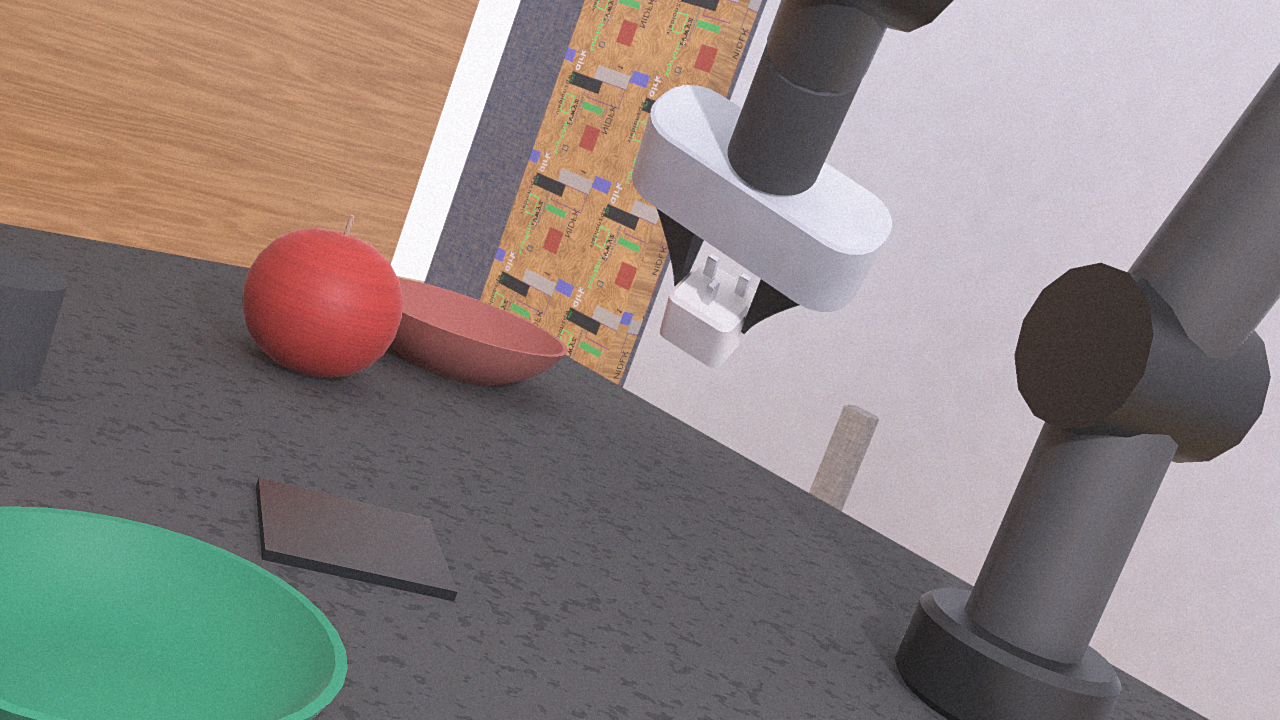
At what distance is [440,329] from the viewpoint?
73.3cm

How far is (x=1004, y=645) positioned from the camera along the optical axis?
52.6 centimetres

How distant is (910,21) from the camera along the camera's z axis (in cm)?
60.1

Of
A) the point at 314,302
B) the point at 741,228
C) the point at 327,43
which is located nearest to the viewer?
the point at 314,302

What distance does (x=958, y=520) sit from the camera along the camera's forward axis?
3.695 meters

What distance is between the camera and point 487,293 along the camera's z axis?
2.376 metres

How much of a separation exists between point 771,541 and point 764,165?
0.616ft

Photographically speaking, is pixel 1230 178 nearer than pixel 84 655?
No

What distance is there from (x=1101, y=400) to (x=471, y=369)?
363 millimetres

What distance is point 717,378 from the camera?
4628 millimetres

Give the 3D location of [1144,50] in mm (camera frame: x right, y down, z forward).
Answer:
(1294, -794, 3508)

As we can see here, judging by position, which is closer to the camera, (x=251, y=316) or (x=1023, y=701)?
(x=1023, y=701)

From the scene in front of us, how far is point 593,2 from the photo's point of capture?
2.283 metres

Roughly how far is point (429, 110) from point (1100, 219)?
278.3 cm

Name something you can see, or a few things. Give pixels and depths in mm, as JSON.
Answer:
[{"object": "tile", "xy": [351, 540], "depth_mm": 476}, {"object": "plug", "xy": [708, 313], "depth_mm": 780}]

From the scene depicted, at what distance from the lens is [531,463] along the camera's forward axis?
66.6cm

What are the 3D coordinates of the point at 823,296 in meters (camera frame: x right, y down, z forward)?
(0.095, -0.033, 0.710)

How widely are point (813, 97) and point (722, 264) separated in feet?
13.442
